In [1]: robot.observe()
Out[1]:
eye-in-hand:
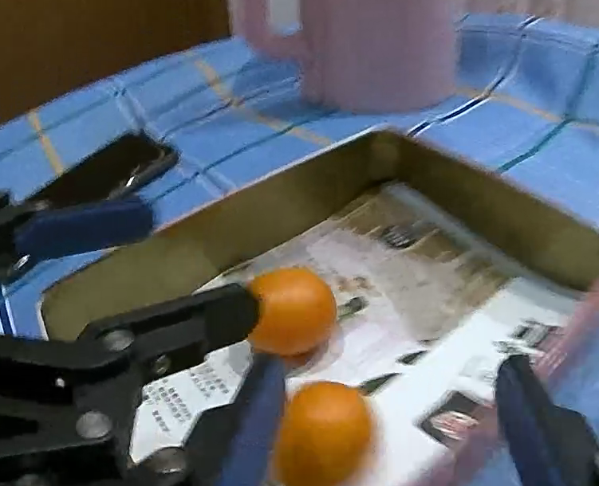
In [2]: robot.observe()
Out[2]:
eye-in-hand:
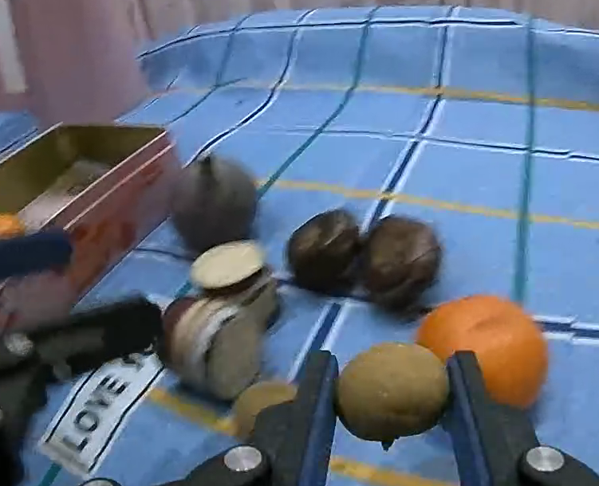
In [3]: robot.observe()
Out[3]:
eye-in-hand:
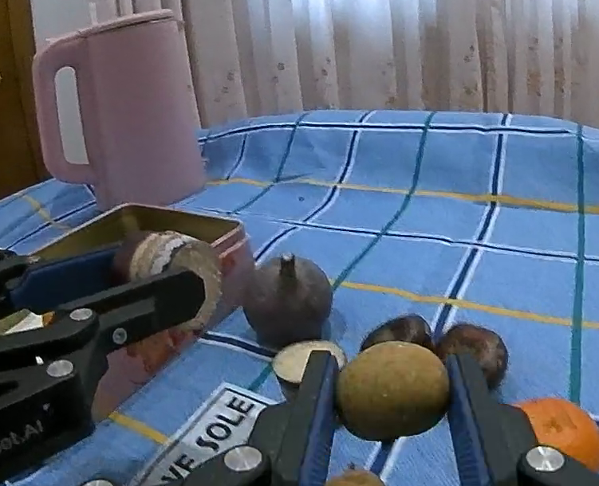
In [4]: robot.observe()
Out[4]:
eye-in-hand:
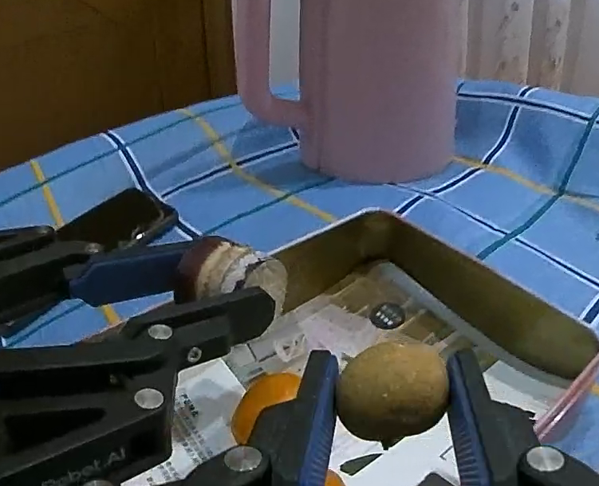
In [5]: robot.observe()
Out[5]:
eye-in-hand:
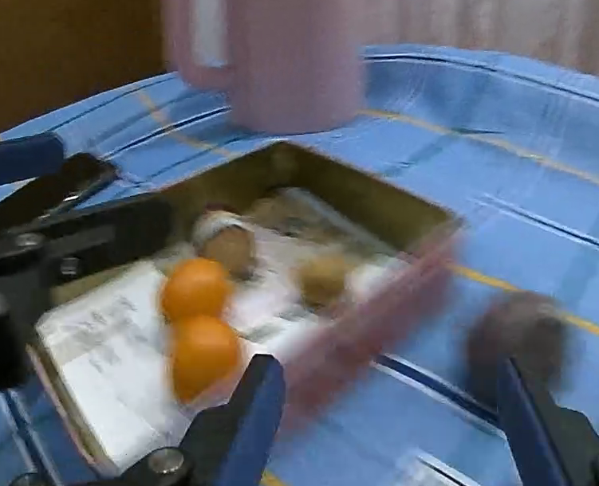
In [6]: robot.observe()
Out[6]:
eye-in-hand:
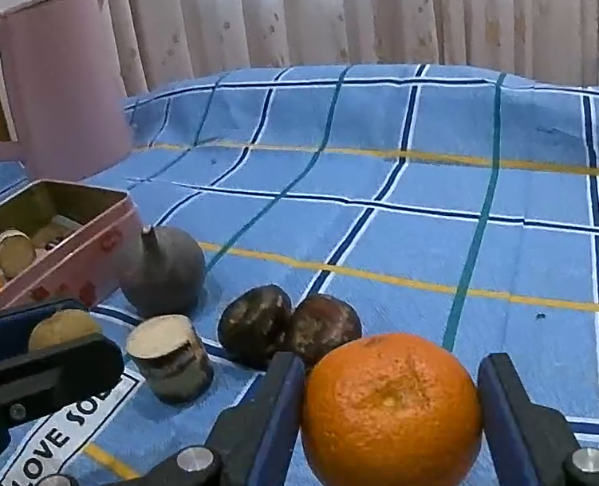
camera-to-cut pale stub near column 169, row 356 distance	0.20m
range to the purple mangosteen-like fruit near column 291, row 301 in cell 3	0.26m
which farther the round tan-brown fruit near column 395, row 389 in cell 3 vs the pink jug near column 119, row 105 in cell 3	The pink jug
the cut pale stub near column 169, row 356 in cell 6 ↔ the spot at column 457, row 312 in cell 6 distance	0.14m
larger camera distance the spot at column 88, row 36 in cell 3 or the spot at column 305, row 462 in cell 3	The spot at column 88, row 36 in cell 3
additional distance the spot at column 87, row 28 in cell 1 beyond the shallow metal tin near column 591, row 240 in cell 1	0.73m
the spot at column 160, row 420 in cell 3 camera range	0.23m
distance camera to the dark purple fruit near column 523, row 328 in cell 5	0.17m
